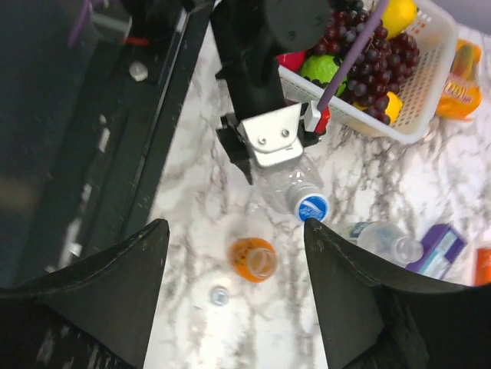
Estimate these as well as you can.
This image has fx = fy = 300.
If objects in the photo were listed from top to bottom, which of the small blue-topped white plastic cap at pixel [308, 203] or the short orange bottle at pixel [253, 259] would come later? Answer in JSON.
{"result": "the short orange bottle"}

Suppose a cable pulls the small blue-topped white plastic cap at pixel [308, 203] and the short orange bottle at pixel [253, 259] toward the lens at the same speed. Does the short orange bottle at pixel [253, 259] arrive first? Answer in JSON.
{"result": "no"}

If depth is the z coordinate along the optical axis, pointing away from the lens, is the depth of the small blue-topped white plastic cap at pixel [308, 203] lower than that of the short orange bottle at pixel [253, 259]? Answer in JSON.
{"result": "yes"}

